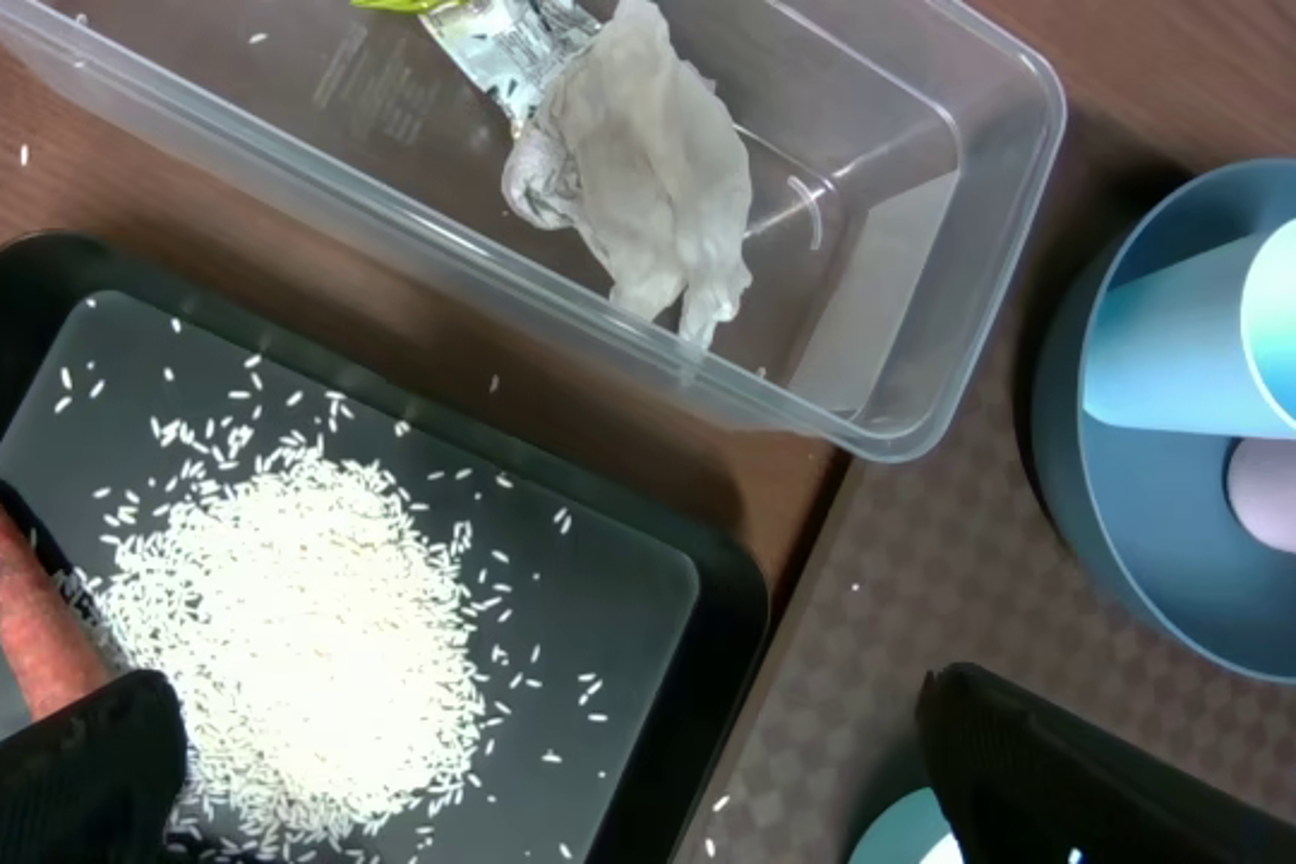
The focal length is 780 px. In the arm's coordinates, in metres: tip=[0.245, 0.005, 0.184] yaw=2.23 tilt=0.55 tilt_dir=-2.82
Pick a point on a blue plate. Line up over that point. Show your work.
Blue plate: at (1160, 541)
Where the gripper would land: (437, 554)
Gap right in the image ≈ 0.311 m
Gap up in the image ≈ 0.005 m
Image right, in the arm's axes = (cos(yaw), sin(yaw)) = (cos(2.23), sin(2.23)) = (-0.612, 0.790)
Image up, in the arm's axes = (-sin(yaw), cos(yaw)) = (-0.790, -0.612)
Move = gap right · image right + gap up · image up = 0.311 · (-0.612, 0.790) + 0.005 · (-0.790, -0.612) = (-0.194, 0.243) m
Target = tip + move = (0.245, 0.005) + (-0.194, 0.243) = (0.051, 0.248) m
Length of the move = √((-0.194)² + 0.243²) = 0.311 m
Lined up to begin with (within 0.02 m)? 0.311 ≥ 0.02, so no
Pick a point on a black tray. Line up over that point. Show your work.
Black tray: at (644, 608)
Where the gripper would land: (437, 554)
Gap right in the image ≈ 0.079 m
Gap up in the image ≈ -0.021 m
Image right, in the arm's axes = (cos(yaw), sin(yaw)) = (cos(2.23), sin(2.23)) = (-0.612, 0.790)
Image up, in the arm's axes = (-sin(yaw), cos(yaw)) = (-0.790, -0.612)
Move = gap right · image right + gap up · image up = 0.079 · (-0.612, 0.790) + (-0.021) · (-0.790, -0.612) = (-0.032, 0.075) m
Target = tip + move = (0.245, 0.005) + (-0.032, 0.075) = (0.213, 0.080) m
Length of the move = √((-0.032)² + 0.075²) = 0.082 m
Lined up to begin with (within 0.02 m)? 0.082 ≥ 0.02, so no
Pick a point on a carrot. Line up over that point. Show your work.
Carrot: at (51, 656)
Where the gripper would land: (437, 554)
Gap right in the image ≈ -0.120 m
Gap up in the image ≈ -0.030 m
Image right, in the arm's axes = (cos(yaw), sin(yaw)) = (cos(2.23), sin(2.23)) = (-0.612, 0.790)
Image up, in the arm's axes = (-sin(yaw), cos(yaw)) = (-0.790, -0.612)
Move = gap right · image right + gap up · image up = -0.120 · (-0.612, 0.790) + (-0.030) · (-0.790, -0.612) = (0.097, -0.076) m
Target = tip + move = (0.245, 0.005) + (0.097, -0.076) = (0.342, -0.071) m
Length of the move = √(0.097² + (-0.076)²) = 0.123 m
Lined up to begin with (within 0.02 m)? 0.123 ≥ 0.02, so no
